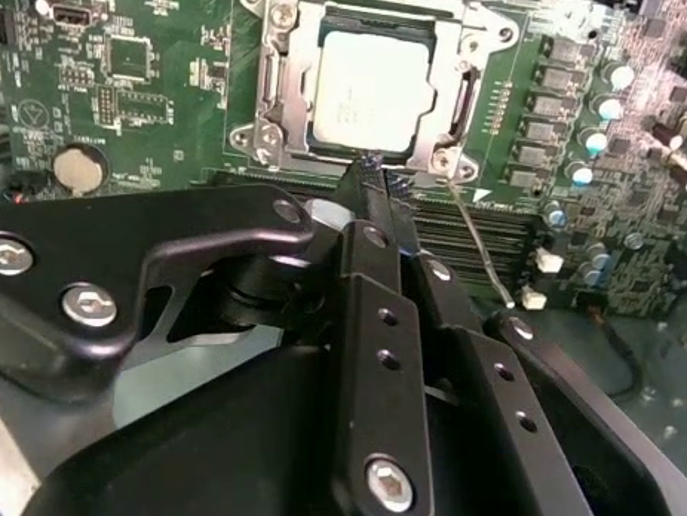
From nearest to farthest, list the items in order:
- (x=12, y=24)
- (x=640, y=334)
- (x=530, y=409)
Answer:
(x=530, y=409) → (x=12, y=24) → (x=640, y=334)

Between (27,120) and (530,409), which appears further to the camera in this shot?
(27,120)

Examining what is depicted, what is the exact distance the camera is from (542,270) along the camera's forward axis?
25.2cm

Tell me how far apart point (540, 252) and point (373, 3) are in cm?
12.2

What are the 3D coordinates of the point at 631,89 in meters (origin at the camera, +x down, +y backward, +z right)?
(-0.065, -0.226, 0.111)

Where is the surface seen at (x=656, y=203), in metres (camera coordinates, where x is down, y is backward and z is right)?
(-0.023, -0.253, 0.134)

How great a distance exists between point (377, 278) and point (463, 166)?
5.97 inches

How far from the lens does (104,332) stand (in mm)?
69

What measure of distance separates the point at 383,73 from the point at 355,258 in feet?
0.415

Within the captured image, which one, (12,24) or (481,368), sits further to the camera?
(12,24)

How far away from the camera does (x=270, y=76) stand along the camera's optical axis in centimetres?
21.7

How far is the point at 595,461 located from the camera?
0.096 m

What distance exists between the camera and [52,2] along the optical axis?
0.199 metres

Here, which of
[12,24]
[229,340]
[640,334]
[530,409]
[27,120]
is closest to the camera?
[530,409]

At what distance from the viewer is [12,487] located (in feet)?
0.214

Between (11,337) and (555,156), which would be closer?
(11,337)

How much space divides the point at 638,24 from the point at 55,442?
22.9cm

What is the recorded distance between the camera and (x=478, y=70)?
217 millimetres

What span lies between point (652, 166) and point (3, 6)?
26.1 cm

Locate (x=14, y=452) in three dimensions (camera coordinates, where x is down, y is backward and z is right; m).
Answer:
(0.022, -0.064, -0.036)

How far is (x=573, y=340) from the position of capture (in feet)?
0.873

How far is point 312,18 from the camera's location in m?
0.205
